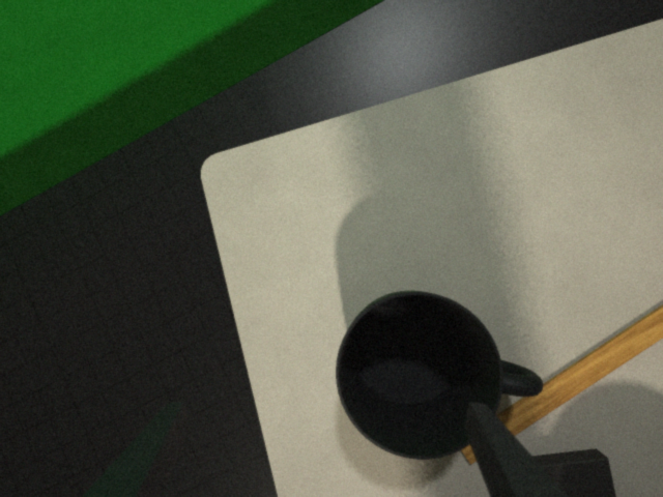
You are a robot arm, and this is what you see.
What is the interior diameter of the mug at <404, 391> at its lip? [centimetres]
7.3 cm

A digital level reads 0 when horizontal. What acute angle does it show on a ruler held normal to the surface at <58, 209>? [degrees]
90 degrees

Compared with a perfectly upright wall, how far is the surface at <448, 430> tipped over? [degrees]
1 degree

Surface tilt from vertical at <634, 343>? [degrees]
90 degrees

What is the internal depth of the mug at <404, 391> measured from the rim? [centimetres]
6.8 cm

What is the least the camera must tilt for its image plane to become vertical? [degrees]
83 degrees

